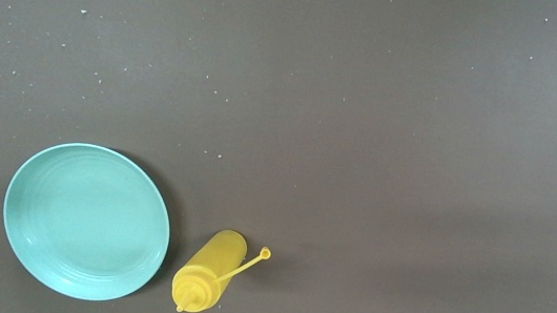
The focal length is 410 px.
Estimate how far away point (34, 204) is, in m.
0.501
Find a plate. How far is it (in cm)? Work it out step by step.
Pixel: (86, 224)
Edge pixels: (11, 183), (162, 259)
Size in the image = sqrt((162 - 11)^2 + (259 - 183)^2) = 169 px
Real size: about 19.7 cm
Depth = focal length * real size / size in the image = 410 * 19.7 / 169 = 47.8 cm
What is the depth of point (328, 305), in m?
0.542
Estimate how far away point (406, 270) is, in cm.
53.2
